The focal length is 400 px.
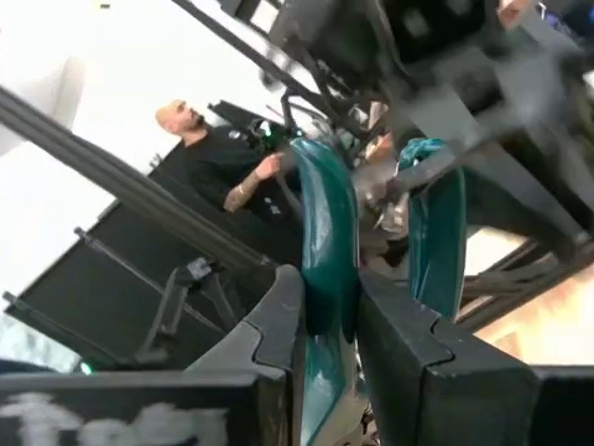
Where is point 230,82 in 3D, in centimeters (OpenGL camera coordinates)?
(-58.0, 123.0, -351.7)

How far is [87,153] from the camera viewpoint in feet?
1.711

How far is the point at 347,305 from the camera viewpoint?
9.9 centimetres

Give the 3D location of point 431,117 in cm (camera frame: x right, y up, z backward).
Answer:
(5.0, 4.0, -15.0)

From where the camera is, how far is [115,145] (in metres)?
3.735

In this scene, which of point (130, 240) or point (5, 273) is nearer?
point (130, 240)

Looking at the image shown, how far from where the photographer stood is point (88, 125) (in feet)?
12.321

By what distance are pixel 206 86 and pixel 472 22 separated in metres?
3.670

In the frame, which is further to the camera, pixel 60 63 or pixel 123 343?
pixel 60 63

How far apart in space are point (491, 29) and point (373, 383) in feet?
0.459

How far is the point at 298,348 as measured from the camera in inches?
2.94

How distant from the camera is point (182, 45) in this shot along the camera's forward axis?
3.444 metres

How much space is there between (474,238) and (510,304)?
168 mm

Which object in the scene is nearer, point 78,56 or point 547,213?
point 547,213

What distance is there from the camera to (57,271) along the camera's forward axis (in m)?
2.018

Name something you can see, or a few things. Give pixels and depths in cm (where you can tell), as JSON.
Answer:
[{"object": "person", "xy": [215, 149]}, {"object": "pruner", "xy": [319, 265], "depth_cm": 9.8}]

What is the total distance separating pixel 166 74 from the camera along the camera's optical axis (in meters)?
3.540

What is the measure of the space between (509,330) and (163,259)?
2.116 m
